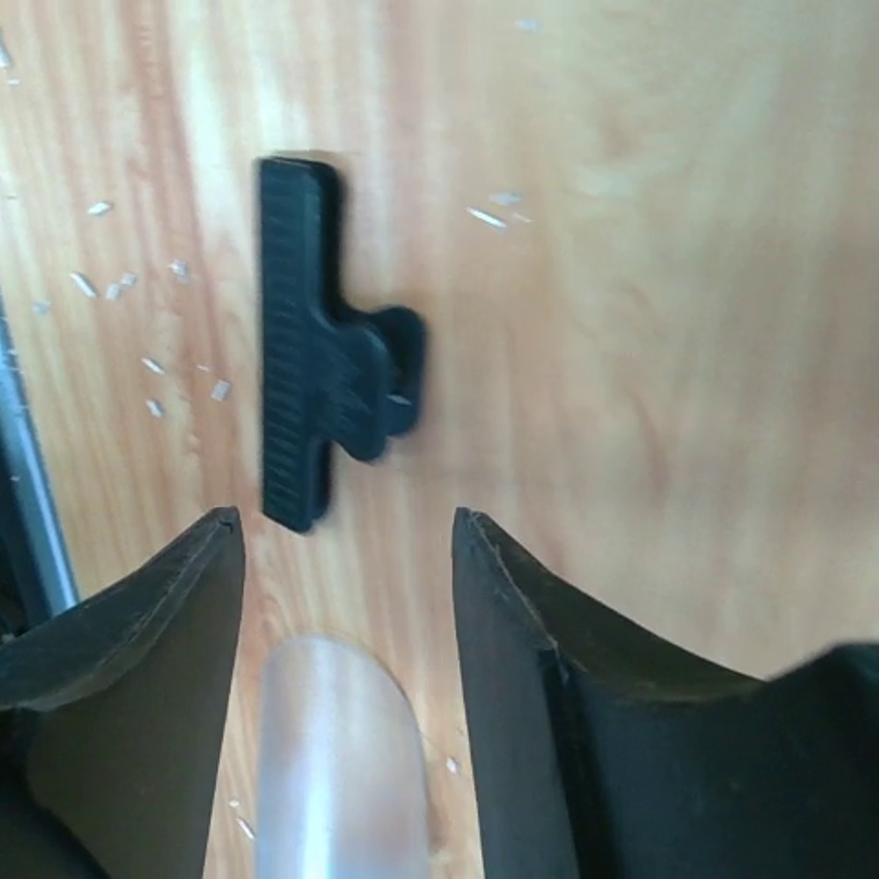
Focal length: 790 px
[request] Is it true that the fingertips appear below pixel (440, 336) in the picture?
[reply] Yes.
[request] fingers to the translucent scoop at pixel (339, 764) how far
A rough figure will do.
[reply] Roughly 14 cm.
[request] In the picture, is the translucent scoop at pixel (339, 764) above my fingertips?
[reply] No.
